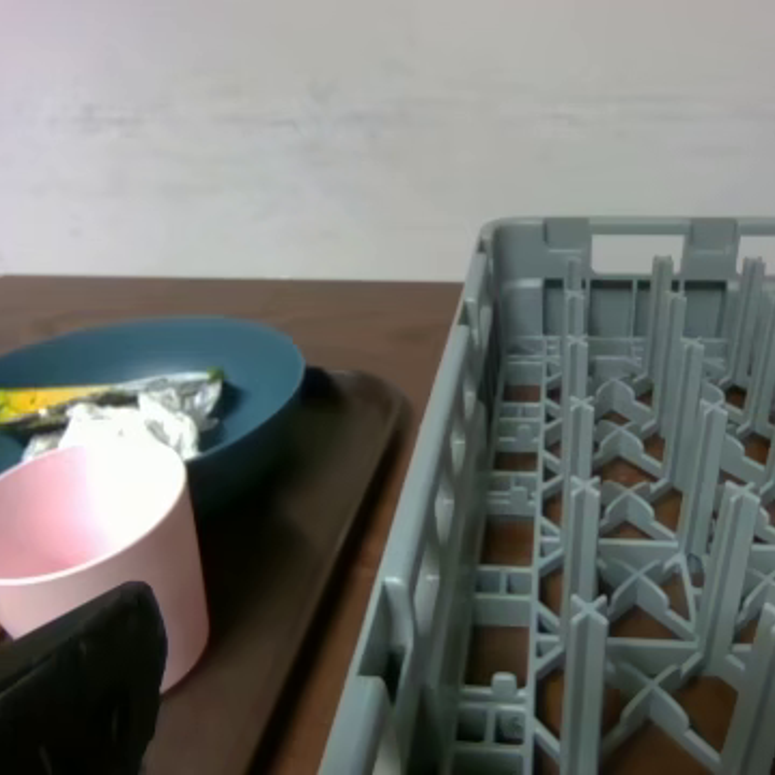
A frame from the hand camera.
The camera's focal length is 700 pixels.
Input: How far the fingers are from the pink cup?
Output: About 24.6 centimetres
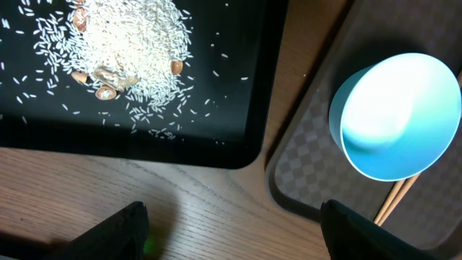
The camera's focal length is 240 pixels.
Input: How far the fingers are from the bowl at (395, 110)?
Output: About 25.0 centimetres
